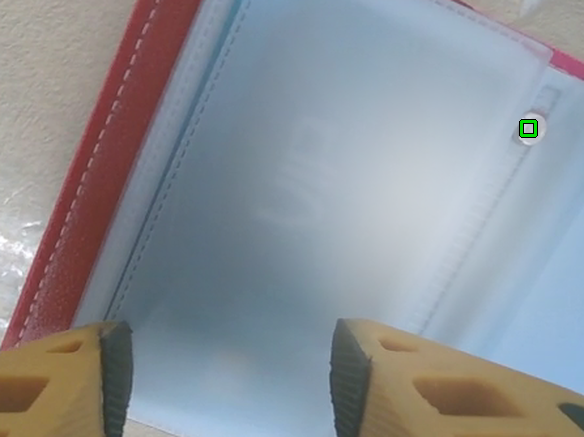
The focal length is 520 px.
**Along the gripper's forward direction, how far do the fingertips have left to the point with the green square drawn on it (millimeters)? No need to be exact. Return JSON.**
{"result_mm": 27}

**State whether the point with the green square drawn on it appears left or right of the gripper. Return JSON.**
{"result": "right"}

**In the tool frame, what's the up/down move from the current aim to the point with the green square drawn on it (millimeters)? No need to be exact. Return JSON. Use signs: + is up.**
{"up_mm": 32}

